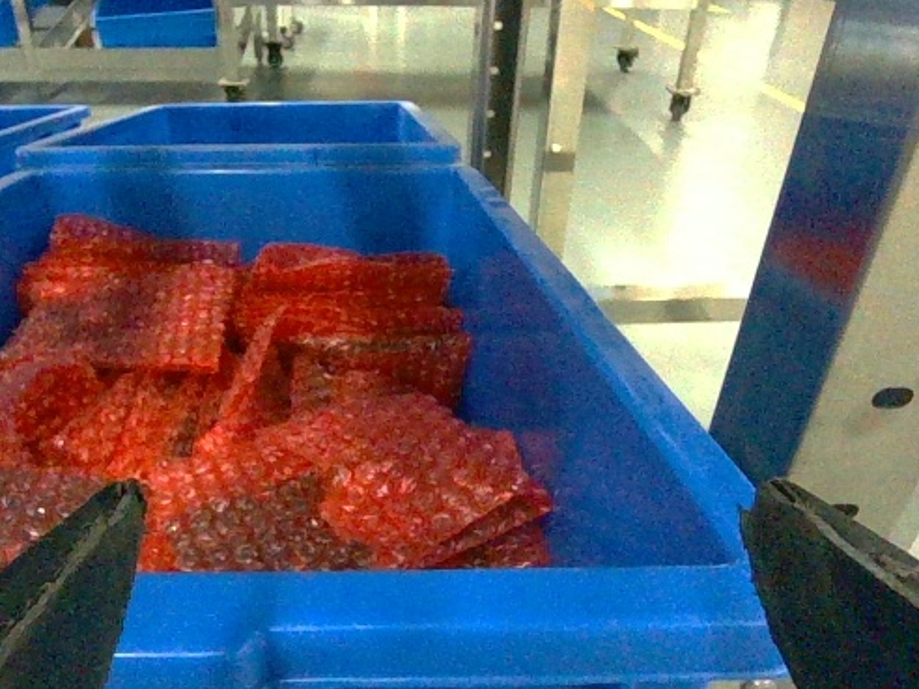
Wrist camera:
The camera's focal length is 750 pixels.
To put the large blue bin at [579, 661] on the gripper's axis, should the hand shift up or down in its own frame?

down

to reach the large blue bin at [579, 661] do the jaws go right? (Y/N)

Y

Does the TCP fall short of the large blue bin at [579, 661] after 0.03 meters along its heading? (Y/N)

N

